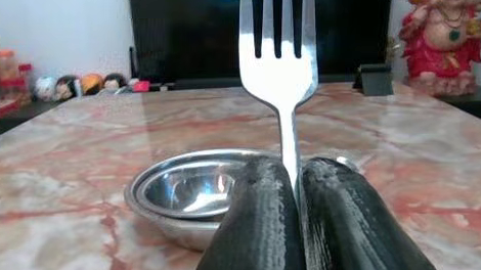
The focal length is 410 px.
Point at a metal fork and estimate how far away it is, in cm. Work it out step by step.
Pixel: (281, 81)
Edge pixels: (242, 78), (317, 75)
Size in pixels = √((317 - 242)² + (78 - 75)²) = 75 px
Real size ≈ 2.1 cm
Depth = focal length × real size / size in pixels = 410 × 2.1 / 75 = 11.5 cm
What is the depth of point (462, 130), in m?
0.636
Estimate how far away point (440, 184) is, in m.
0.451
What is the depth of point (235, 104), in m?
0.887
